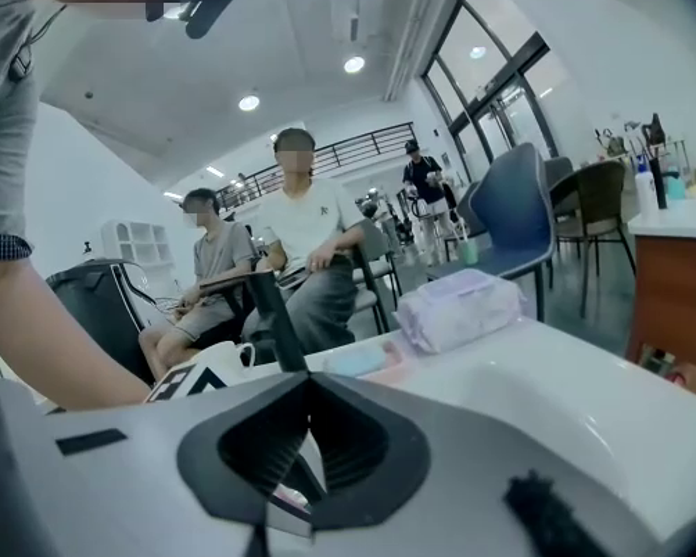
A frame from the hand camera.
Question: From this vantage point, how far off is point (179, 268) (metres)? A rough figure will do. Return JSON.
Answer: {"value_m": 2.7}

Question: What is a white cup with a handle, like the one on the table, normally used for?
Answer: It is normally used for drinking.

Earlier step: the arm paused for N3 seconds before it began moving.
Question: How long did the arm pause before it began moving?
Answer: The arm paused for N3 seconds.

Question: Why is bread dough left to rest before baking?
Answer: So the yeast can make it rise.

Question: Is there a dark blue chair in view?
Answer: Yes, there is a dark blue chair on the right side of the room.

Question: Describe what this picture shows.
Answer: A gripper is over a white table with a few items on it, while two people sit behind it and another stands farther back in a large, bright room.

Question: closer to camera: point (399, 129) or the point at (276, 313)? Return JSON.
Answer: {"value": "point at (276, 313)"}

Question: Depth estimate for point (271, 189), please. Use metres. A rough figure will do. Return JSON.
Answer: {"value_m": 5.5}

